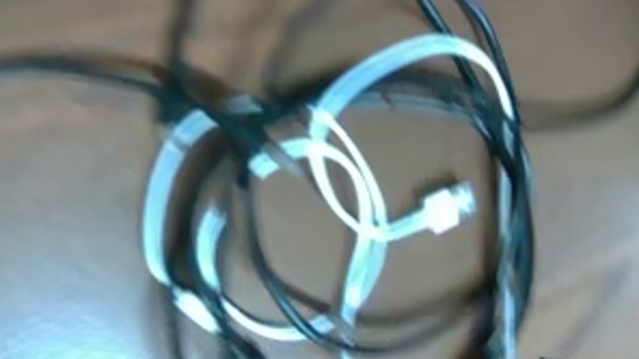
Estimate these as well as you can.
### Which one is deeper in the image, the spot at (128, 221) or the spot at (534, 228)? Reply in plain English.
The spot at (534, 228).

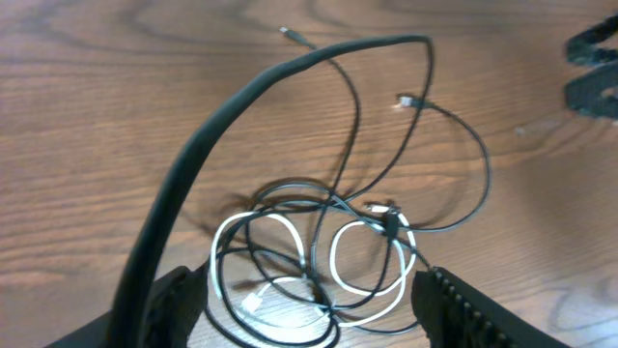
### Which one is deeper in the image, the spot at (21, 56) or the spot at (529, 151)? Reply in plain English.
The spot at (529, 151).

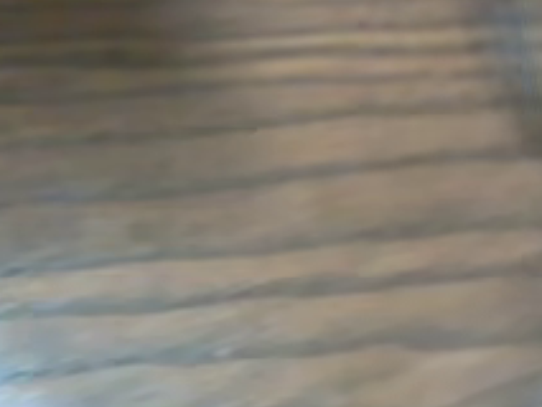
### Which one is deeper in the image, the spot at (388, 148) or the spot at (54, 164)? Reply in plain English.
The spot at (388, 148).

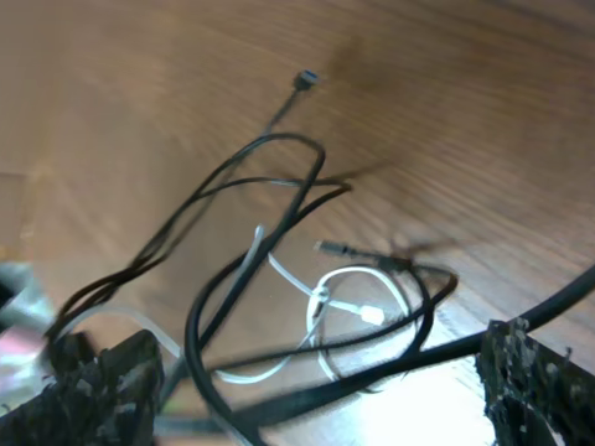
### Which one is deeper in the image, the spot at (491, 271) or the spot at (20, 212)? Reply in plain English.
The spot at (20, 212).

